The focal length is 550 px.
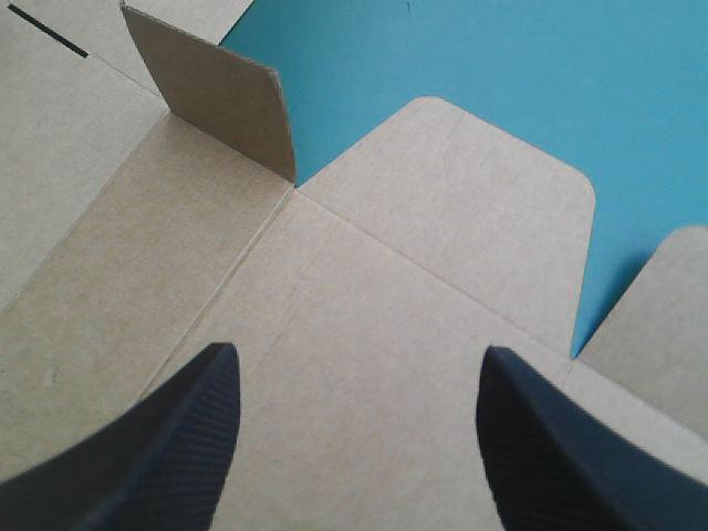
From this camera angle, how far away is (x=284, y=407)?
291 millimetres

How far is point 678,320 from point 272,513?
237 mm

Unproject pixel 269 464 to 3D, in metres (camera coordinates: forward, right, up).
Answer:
(0.283, -0.043, -0.115)

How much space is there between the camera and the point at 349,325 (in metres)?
0.30

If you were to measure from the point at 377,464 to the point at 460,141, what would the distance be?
0.19 metres

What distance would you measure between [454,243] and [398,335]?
0.06m

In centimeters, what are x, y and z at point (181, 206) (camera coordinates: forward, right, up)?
(32.7, -10.2, 2.0)

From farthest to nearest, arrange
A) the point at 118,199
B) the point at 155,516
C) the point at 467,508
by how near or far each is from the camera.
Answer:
the point at 118,199 → the point at 467,508 → the point at 155,516

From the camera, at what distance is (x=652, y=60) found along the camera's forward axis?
1.129ft

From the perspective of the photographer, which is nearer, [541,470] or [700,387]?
[541,470]

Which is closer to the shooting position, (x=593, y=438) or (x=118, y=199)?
(x=593, y=438)

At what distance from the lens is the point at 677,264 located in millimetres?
306

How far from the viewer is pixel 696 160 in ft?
1.06

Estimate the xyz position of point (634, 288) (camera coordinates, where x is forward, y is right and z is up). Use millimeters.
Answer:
(303, 155, -26)

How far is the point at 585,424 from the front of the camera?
8.7 centimetres

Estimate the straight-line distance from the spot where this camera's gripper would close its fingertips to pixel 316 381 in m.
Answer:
0.18

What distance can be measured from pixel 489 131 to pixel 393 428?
182 mm

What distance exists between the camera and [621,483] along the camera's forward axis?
7.1cm

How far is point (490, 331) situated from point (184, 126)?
22.1 cm

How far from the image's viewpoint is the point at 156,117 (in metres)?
0.35

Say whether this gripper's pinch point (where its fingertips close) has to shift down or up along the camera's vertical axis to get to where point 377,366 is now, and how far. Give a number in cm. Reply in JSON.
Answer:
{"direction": "down", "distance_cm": 3.6}

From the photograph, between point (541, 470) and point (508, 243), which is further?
point (508, 243)

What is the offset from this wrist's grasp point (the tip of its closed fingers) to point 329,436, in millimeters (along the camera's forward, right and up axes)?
(163, -14, -70)

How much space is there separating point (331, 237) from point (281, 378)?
0.275ft

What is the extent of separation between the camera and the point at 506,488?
10.4 centimetres

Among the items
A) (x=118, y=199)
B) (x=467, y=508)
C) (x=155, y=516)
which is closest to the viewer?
(x=155, y=516)

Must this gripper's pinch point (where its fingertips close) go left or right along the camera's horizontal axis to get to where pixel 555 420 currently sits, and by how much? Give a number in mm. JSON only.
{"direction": "right", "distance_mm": 31}
